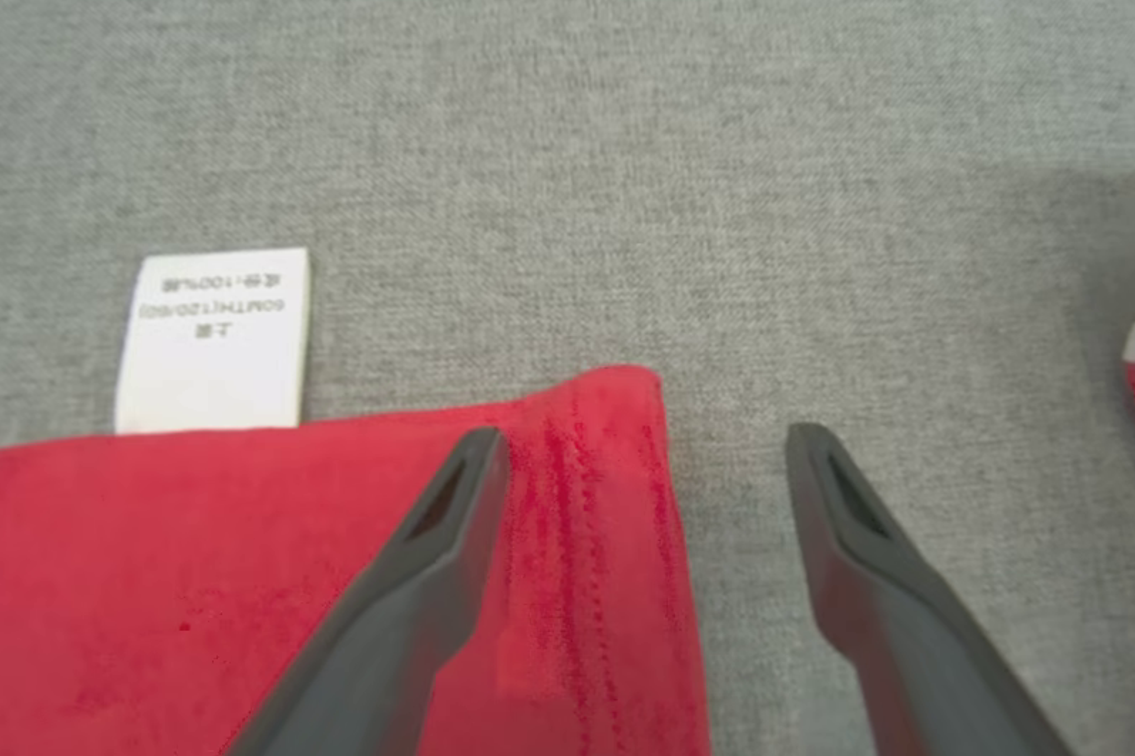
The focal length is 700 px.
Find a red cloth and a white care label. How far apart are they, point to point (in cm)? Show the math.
Red cloth: pixel (13, 621), depth ~ 9.6 cm
White care label: pixel (215, 336), depth ~ 11.3 cm
Difference across the image ~ 4.6 cm
Depth difference = 11.3 - 9.6 = 1.7 cm
Straight-line distance = sqrt(difference across the image**2 + depth difference**2) = sqrt(4.6**2 + 1.7**2) = 4.9 cm
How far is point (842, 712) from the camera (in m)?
0.110
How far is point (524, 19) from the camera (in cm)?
13.9
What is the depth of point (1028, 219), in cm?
13.8
